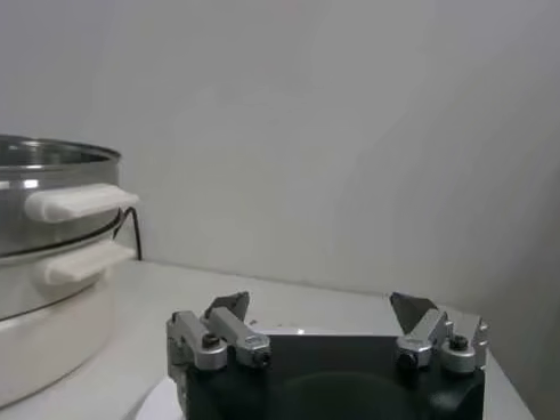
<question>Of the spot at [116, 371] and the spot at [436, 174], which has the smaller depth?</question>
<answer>the spot at [116, 371]</answer>
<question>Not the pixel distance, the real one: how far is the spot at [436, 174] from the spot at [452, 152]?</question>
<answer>0.042 m</answer>
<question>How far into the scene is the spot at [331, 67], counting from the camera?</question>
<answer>0.589 m</answer>
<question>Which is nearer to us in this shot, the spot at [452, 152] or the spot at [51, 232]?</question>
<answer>the spot at [51, 232]</answer>
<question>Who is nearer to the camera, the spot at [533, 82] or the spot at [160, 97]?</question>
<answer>the spot at [533, 82]</answer>
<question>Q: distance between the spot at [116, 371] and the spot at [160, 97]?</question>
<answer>0.435 m</answer>
